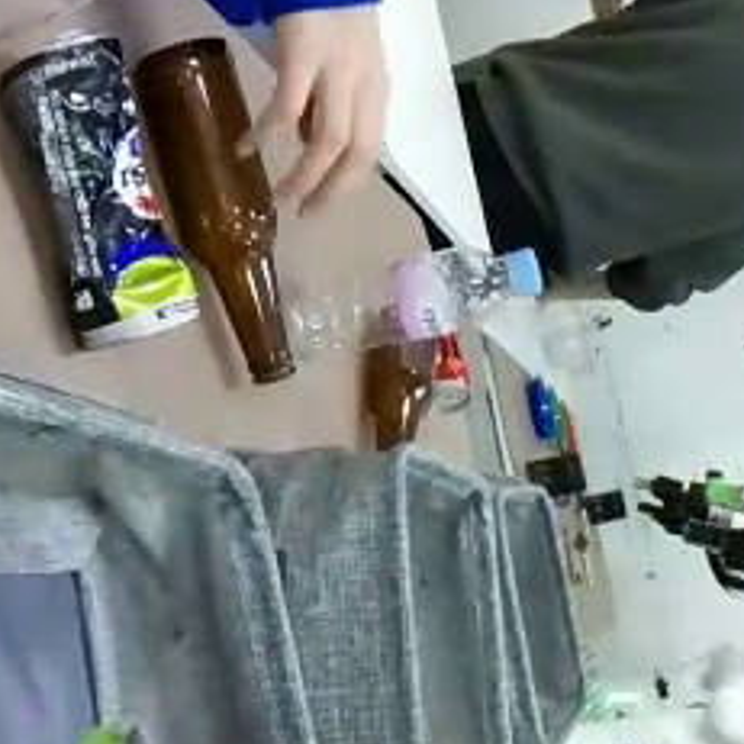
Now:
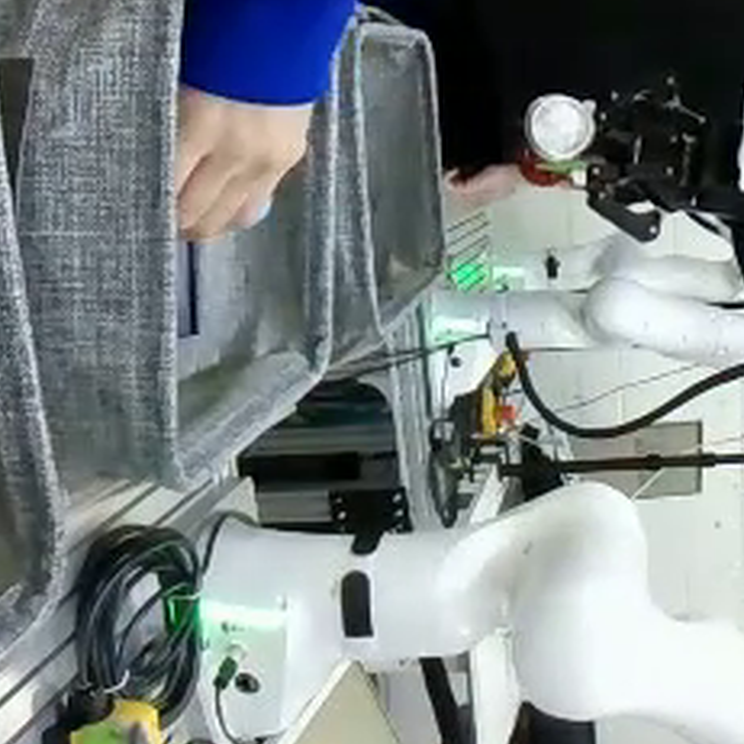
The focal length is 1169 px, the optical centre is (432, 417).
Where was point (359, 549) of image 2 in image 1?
out of view
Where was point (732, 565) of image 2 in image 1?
out of view
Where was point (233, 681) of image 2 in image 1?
out of view
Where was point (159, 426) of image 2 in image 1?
out of view
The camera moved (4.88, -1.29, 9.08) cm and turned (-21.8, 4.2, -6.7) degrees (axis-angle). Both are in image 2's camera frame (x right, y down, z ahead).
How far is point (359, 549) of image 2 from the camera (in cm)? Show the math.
Match in image 1: out of view, so can't triangulate
Estimated depth: about 101.9 cm
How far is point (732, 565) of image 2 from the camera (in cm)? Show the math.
Match in image 1: out of view, so can't triangulate
Estimated depth: about 395.9 cm
